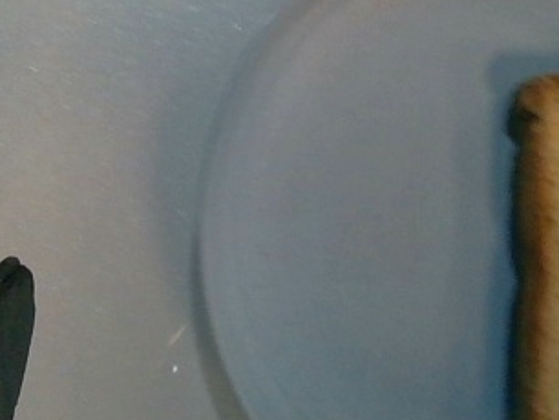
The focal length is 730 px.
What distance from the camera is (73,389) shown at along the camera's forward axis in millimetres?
216

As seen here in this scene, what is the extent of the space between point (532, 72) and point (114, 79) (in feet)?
0.45

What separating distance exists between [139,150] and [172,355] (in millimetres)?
62

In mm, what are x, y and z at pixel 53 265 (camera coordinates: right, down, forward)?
(-66, 16, 215)

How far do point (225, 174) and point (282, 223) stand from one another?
2.3cm

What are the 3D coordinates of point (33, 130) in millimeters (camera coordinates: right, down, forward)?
(-73, -24, 214)

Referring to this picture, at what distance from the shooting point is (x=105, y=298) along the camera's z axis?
0.22m

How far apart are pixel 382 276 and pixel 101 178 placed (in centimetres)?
9.2

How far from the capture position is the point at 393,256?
23.3 cm

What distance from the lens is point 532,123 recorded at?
228mm

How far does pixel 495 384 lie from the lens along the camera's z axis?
0.24 m

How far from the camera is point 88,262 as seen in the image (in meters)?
0.22

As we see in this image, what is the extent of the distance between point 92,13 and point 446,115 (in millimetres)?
117

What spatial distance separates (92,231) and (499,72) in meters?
0.14

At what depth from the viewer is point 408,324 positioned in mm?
234

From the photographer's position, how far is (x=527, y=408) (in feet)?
0.74

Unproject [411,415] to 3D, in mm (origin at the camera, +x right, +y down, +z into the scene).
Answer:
(41, 63, 234)

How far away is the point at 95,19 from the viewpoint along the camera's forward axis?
21.7 centimetres
